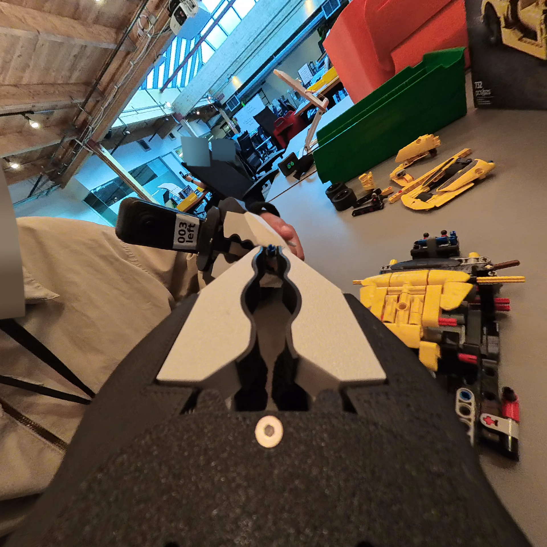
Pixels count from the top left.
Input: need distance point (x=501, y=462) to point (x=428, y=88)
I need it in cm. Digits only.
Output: 53.0
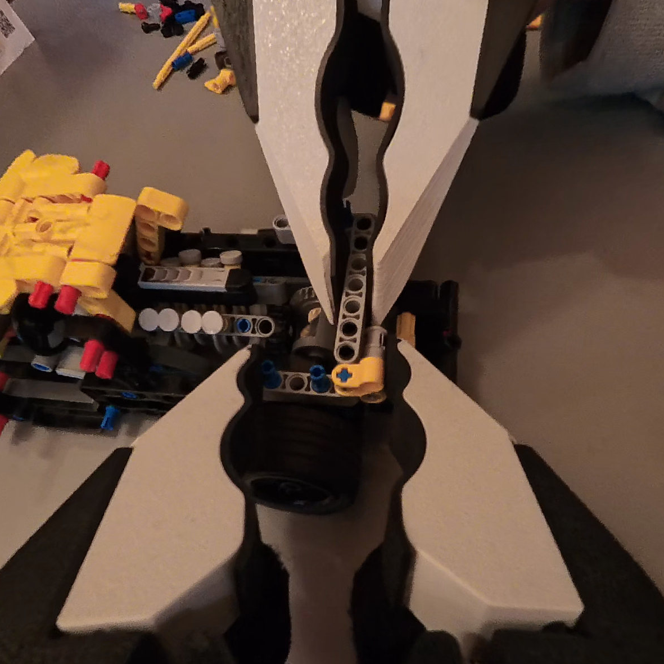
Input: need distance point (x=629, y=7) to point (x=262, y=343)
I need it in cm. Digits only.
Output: 21.0
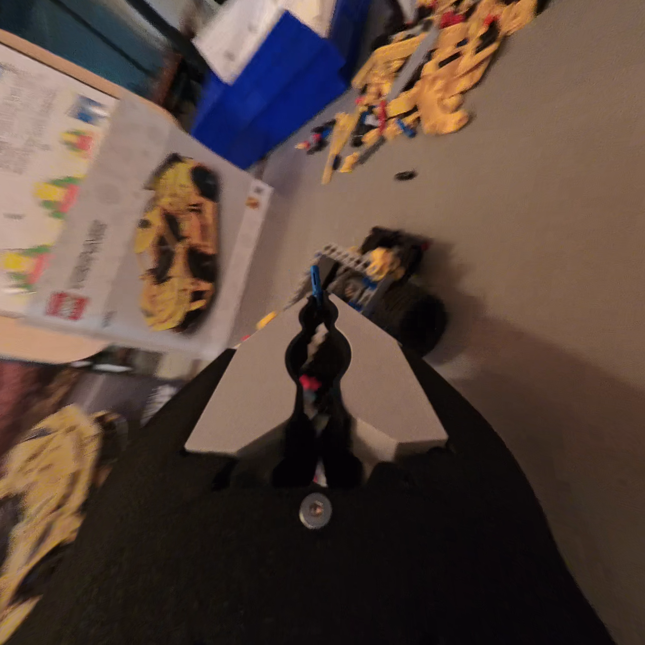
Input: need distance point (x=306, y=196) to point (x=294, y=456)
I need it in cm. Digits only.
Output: 28.9
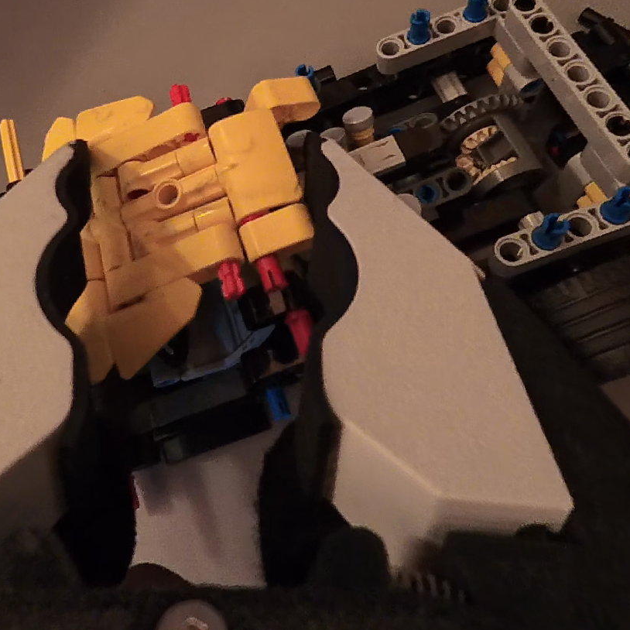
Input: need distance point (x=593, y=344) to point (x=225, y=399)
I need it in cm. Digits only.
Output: 8.2
